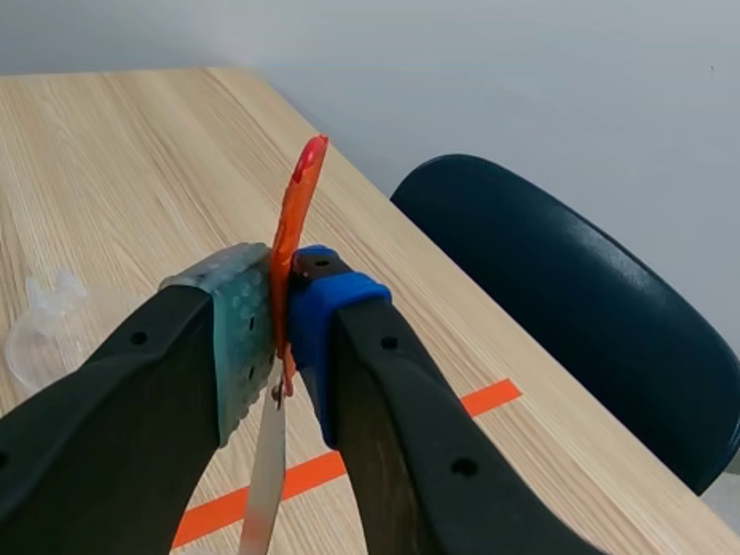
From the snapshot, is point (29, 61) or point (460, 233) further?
point (29, 61)

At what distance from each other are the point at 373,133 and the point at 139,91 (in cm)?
35.9

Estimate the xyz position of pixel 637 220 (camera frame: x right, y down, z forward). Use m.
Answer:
(0.447, -0.096, 1.062)

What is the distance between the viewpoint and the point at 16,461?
0.06 meters

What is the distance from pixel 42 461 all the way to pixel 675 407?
1.880 ft

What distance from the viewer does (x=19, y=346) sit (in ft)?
1.22

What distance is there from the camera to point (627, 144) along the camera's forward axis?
38.47 inches

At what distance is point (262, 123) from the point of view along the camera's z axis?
2.646 ft

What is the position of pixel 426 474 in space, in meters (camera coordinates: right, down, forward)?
(0.006, 0.020, 0.066)

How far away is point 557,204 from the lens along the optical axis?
2.170ft

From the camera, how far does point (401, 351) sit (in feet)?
0.29

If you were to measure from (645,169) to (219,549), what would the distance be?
2.897 feet

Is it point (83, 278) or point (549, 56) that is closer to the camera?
point (83, 278)

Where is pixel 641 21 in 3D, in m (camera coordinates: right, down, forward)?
(0.376, -0.354, 0.861)

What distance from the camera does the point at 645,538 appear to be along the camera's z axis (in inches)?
18.18

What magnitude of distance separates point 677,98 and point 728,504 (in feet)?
2.94

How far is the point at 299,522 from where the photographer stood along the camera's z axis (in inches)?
16.18

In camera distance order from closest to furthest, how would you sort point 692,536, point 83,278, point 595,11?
1. point 692,536
2. point 83,278
3. point 595,11

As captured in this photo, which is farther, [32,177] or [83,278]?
[32,177]

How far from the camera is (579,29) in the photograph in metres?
0.87

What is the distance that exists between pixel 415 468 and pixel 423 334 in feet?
1.68

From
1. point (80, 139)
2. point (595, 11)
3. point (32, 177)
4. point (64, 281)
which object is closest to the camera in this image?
point (64, 281)

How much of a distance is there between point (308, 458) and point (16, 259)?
314mm
